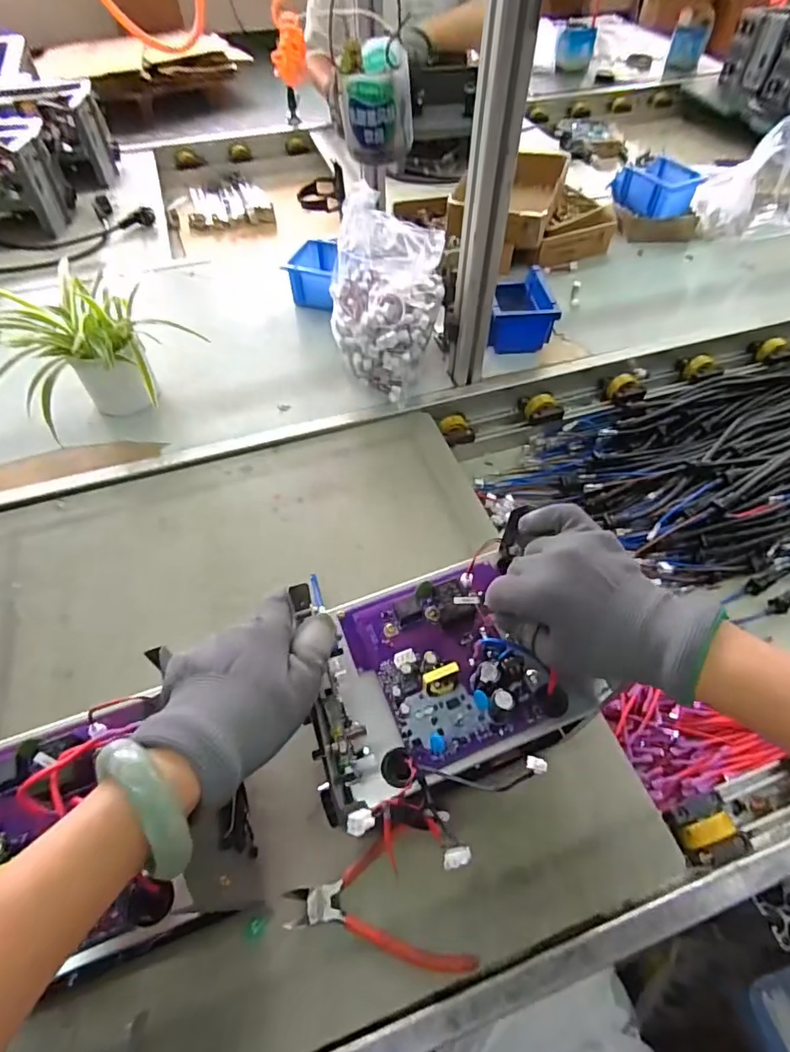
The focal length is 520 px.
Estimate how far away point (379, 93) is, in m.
0.432
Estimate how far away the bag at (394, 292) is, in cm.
72.7
